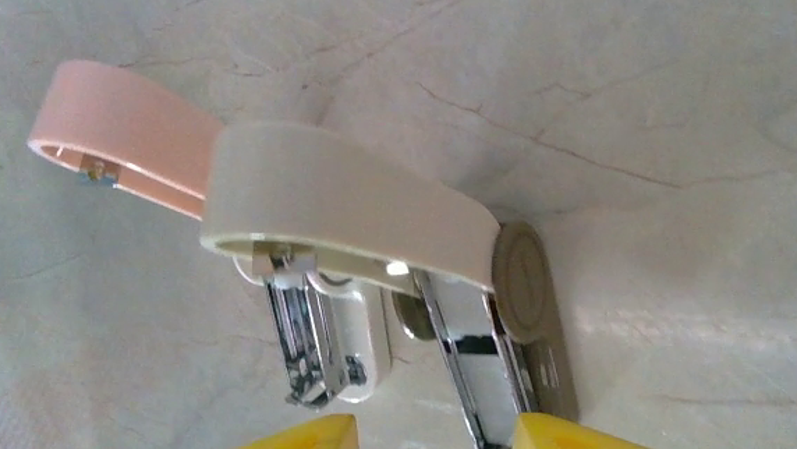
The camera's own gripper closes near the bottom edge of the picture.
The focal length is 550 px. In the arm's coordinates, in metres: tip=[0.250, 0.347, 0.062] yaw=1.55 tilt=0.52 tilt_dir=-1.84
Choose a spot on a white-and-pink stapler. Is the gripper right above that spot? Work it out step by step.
White-and-pink stapler: pixel (117, 130)
Going straight down, the gripper lands at: (503, 354)
Gap right in the image ≈ -0.052 m
Gap up in the image ≈ 0.051 m
Image right, in the arm's axes = (cos(yaw), sin(yaw)) = (cos(1.55), sin(1.55)) = (0.021, 1.000)
Image up, in the arm's axes = (-sin(yaw), cos(yaw)) = (-1.000, 0.021)
Move = gap right * image right + gap up * image up = -0.052 * (0.021, 1.000) + 0.051 * (-1.000, 0.021) = (-0.052, -0.051) m
Target = tip + move = (0.250, 0.347) + (-0.052, -0.051) = (0.198, 0.296) m
Length of the move = sqrt((-0.052)^2 + (-0.051)^2) = 0.073 m
Lined up (within 0.02 m)? 0.073 >= 0.02, so no
